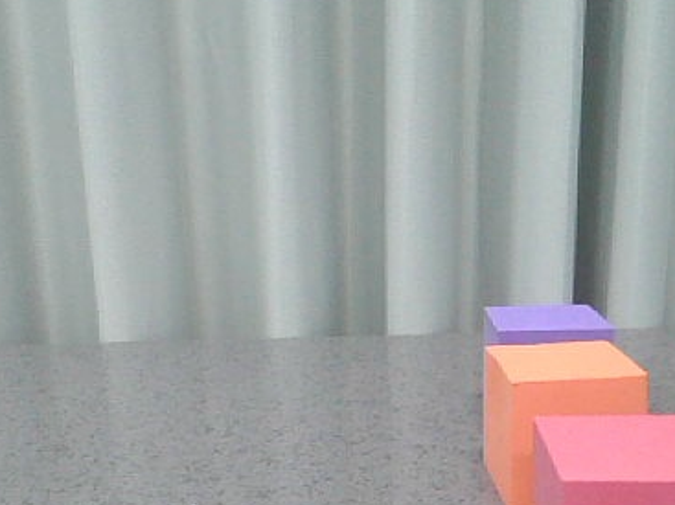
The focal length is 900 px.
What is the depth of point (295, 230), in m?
0.697
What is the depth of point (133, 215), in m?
0.702
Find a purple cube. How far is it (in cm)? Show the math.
Position in the image: (561, 322)
Opposite edges: (486, 325), (613, 325)
Span in pixels = 613 − 486 = 127 px
Actual span ≈ 6.6 cm
Distance from the camera = focal length × actual span / span in pixels = 900 × 6.6 / 127 = 46.8 cm
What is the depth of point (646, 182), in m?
0.686
